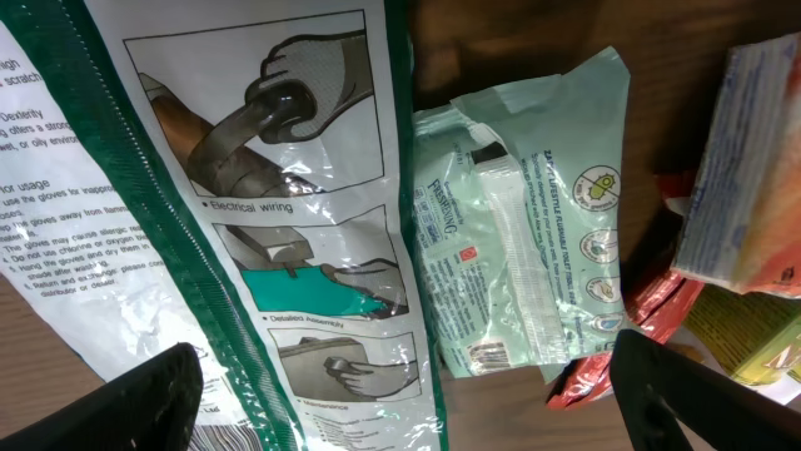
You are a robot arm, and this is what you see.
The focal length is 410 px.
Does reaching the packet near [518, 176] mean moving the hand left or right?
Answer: Right.
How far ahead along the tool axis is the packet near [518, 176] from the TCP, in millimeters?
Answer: Roughly 36 mm.
